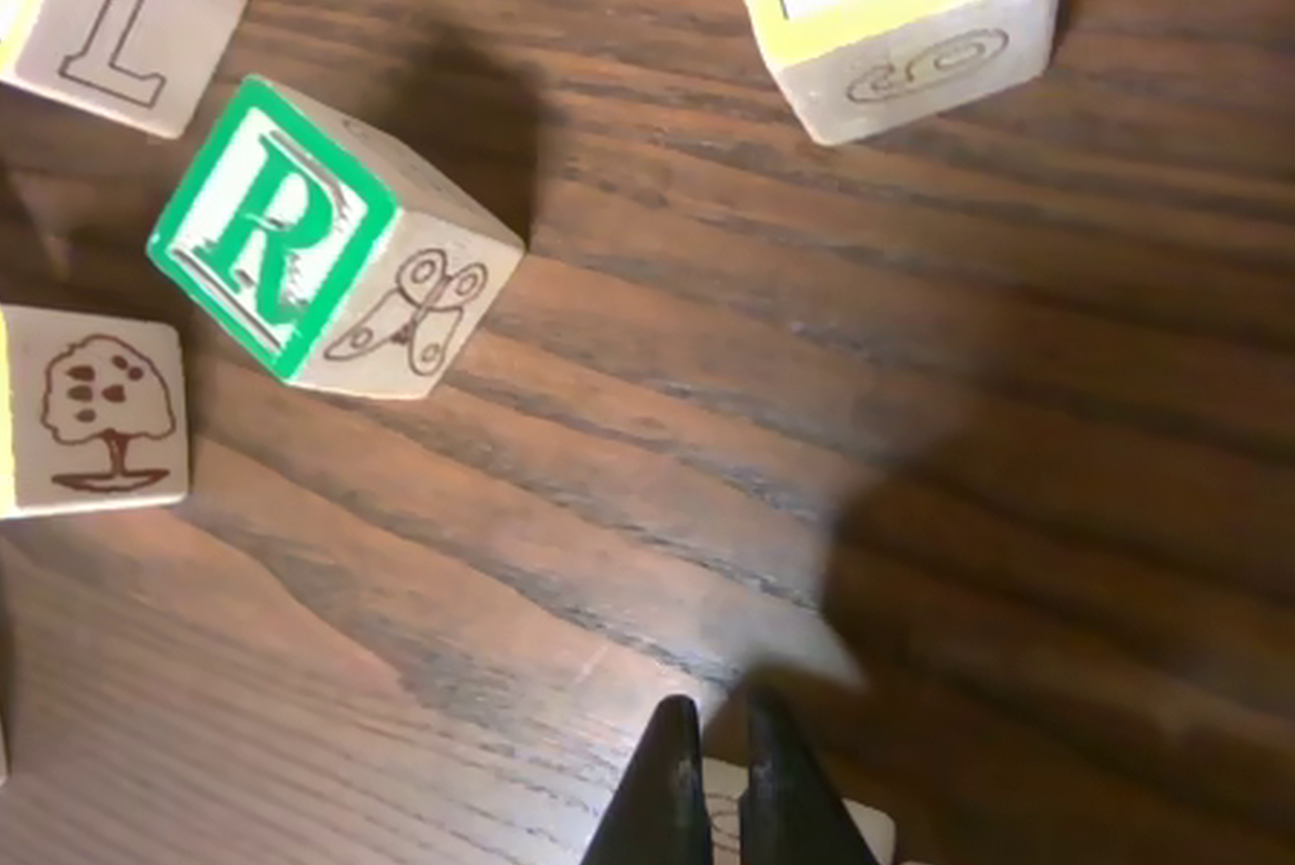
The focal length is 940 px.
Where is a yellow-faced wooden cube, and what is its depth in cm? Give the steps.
Location: (24, 400)
Edges: (17, 307), (30, 512)
Size in the image = √((30 - 17)² + (512 - 307)²) = 205 px
Actual size ≈ 2.9 cm
Distance = focal length × actual size / size in the image = 940 × 2.9 / 205 = 13.3 cm
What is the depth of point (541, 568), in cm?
13.6
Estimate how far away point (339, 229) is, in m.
0.111
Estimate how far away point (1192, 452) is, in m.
0.109
